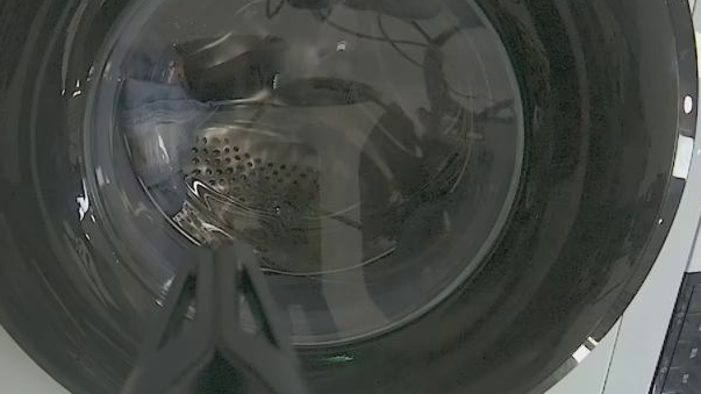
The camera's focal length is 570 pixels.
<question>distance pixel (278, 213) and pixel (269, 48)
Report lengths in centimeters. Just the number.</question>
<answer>12.0</answer>
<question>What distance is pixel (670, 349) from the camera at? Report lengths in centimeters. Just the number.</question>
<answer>43.1</answer>
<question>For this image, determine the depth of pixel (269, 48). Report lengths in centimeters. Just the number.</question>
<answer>36.7</answer>
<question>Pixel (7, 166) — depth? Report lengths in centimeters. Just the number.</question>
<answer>32.2</answer>
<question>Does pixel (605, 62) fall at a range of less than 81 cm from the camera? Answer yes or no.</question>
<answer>Yes</answer>
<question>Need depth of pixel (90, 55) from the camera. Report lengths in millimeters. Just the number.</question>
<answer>322</answer>
